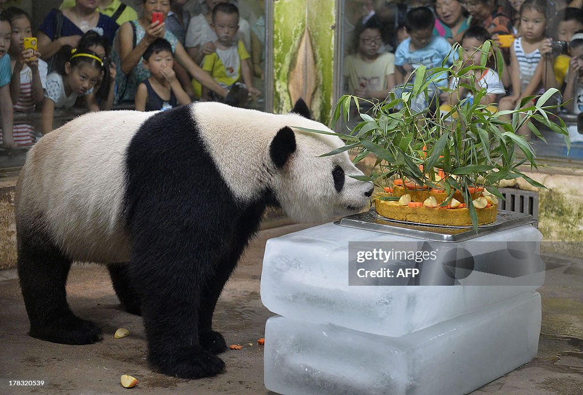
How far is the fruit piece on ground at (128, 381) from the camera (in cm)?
337.1
